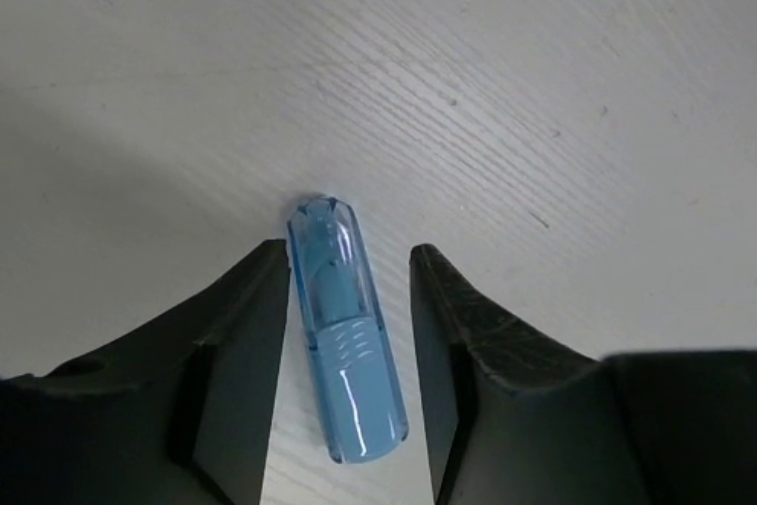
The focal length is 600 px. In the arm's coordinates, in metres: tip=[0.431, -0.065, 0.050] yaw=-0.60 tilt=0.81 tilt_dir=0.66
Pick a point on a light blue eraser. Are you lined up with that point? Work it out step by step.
Light blue eraser: pixel (351, 359)
Spot straight below the gripper: (322, 232)
Offset right in the picture: about 0.009 m
Offset up in the picture: about -0.040 m
Picture right, in the arm's axes = (cos(yaw), sin(yaw)) = (cos(-0.60), sin(-0.60)) = (0.825, -0.565)
Picture up, in the arm's axes = (-sin(yaw), cos(yaw)) = (0.565, 0.825)
Move = offset right * picture right + offset up * picture up = 0.009 * (0.825, -0.565) + (-0.040) * (0.565, 0.825) = (-0.015, -0.038) m
Goal = tip + move = (0.431, -0.065) + (-0.015, -0.038) = (0.416, -0.103) m
Distance to move = sqrt((-0.015)^2 + (-0.038)^2) = 0.041 m
Lined up (within 0.02 m)? 0.041 >= 0.02, so no
